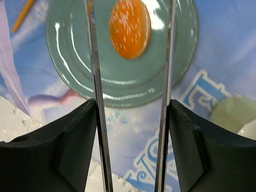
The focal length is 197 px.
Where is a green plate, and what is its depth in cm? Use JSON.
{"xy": [69, 41], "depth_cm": 30.1}
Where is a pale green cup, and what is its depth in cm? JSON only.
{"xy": [233, 116], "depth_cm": 22.7}
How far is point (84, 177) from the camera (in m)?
0.113
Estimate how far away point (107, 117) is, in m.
0.317
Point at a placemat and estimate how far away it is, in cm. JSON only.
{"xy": [233, 16], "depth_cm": 27.2}
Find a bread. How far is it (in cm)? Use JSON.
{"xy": [130, 27], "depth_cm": 24.5}
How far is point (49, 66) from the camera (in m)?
0.318
